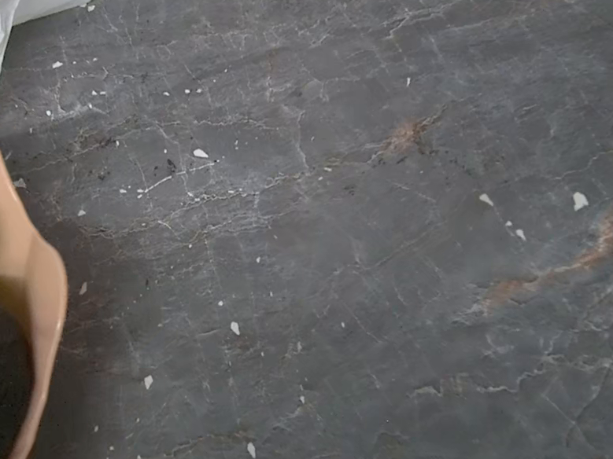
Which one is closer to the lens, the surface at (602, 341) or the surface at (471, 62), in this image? surface at (602, 341)
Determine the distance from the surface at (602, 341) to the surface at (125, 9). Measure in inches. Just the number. 13.6
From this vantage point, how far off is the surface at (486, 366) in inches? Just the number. 10.7
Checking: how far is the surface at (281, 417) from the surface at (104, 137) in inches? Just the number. 7.5
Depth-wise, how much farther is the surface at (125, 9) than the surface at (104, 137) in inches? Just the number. 2.1
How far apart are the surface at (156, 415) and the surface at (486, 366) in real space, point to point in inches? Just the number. 6.3
